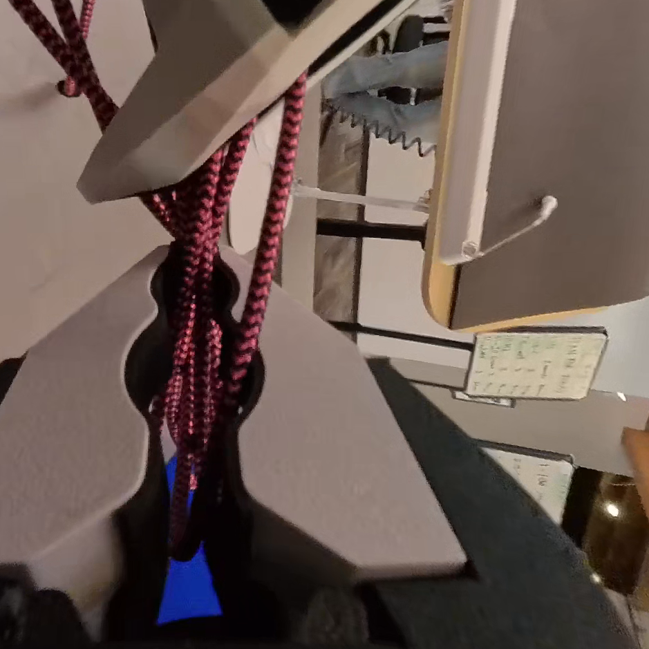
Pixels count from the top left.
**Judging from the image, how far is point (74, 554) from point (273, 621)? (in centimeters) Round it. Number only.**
4

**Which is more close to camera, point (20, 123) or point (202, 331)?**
point (202, 331)

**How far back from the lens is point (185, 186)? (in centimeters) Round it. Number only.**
12

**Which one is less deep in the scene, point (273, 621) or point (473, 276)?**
point (273, 621)

